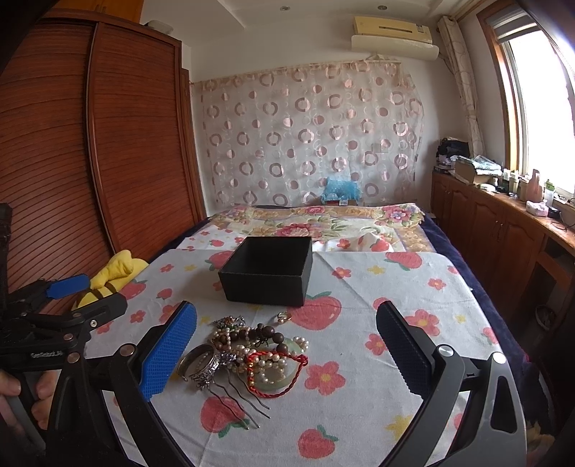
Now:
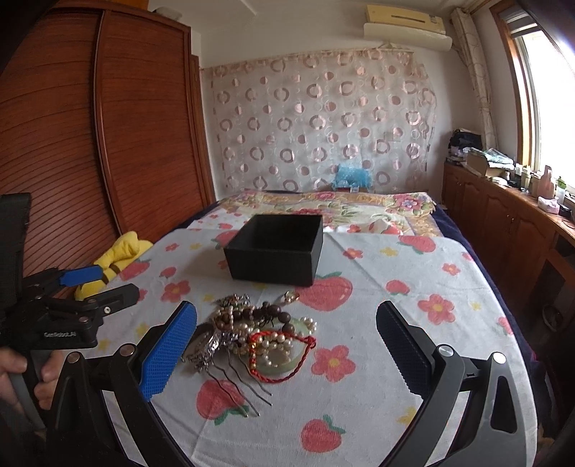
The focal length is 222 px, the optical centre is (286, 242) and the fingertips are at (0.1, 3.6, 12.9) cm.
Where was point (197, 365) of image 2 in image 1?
[199, 384]
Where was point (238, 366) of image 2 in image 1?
[237, 383]
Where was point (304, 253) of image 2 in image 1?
[295, 276]
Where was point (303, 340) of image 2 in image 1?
[296, 359]
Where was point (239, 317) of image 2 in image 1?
[236, 338]
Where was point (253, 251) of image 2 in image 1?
[246, 275]
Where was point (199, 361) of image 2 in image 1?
[201, 380]
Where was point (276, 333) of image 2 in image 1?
[270, 352]
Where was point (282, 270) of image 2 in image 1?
[274, 292]
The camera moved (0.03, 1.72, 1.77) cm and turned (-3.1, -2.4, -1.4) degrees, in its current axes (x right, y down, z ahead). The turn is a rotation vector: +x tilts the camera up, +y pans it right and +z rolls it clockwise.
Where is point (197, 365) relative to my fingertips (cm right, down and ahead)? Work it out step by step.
In image 1: (199, 384)
Lens distortion: too large to triangulate
Depth ≈ 19.0 cm
Right of the camera ≈ -9.2 cm
Down from the camera ≈ 12.8 cm
From the fingertips = (right, down, depth) − fingertips = (-9.2, 12.8, 19.0) − (0.1, 3.6, 12.9) = (-9.3, 9.2, 6.1) cm
Would closing now pinch that exact spot? no
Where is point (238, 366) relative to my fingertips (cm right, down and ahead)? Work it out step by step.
In image 1: (237, 383)
Lens distortion: too large to triangulate
Depth ≈ 20.1 cm
Right of the camera ≈ -5.0 cm
Down from the camera ≈ 12.9 cm
From the fingertips = (right, down, depth) − fingertips = (-5.0, 12.9, 20.1) − (0.1, 3.6, 12.9) = (-5.1, 9.3, 7.2) cm
Would closing now pinch that exact spot? no
